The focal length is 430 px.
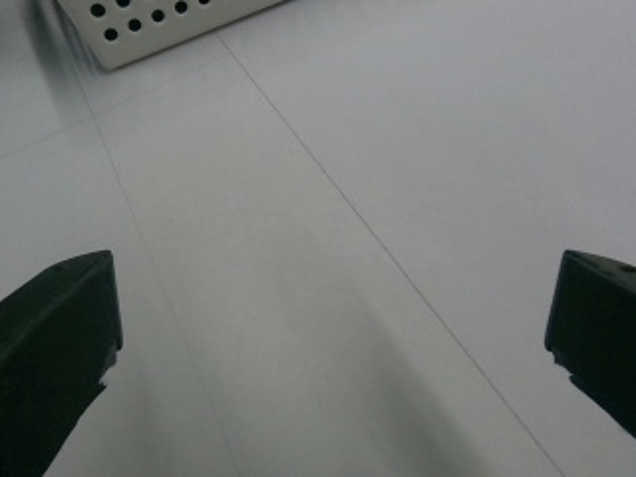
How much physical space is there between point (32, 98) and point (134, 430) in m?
0.220

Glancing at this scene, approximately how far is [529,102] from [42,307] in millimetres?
229

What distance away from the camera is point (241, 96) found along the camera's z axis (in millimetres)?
241

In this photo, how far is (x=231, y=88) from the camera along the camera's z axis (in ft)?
0.805

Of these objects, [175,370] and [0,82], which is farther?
[0,82]

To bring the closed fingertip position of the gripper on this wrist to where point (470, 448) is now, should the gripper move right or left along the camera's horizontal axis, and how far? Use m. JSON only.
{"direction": "right", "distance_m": 0.048}

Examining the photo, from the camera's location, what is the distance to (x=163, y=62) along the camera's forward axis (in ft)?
0.865

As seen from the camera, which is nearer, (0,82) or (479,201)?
(479,201)

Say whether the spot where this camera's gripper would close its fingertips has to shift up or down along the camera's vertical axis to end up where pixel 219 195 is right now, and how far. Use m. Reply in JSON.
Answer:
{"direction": "up", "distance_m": 0.029}

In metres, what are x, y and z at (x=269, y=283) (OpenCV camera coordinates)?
(-0.021, 0.019, 0.181)

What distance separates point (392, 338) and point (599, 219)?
0.331 feet

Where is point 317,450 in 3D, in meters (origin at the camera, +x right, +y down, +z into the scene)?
(-0.001, 0.073, 0.147)

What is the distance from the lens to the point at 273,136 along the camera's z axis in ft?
0.734

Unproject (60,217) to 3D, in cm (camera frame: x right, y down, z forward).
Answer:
(-13.0, -1.1, 20.8)

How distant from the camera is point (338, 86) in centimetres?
23.8

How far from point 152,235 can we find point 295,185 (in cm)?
7.1

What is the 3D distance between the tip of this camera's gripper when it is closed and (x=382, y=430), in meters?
0.071

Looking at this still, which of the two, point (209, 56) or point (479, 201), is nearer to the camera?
point (479, 201)

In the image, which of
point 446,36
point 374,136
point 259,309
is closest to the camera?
point 259,309

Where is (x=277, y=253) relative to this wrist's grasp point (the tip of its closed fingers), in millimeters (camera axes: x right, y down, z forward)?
(-20, -2, 75)

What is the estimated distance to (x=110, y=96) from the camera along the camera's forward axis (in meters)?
0.252

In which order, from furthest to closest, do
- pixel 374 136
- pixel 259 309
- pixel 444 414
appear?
pixel 374 136, pixel 259 309, pixel 444 414

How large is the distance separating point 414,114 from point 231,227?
4.30 inches

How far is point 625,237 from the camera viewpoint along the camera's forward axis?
0.589 ft

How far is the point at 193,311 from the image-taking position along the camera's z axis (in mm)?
177

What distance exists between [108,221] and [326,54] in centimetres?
15.4

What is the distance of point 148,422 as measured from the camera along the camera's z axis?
0.511 ft
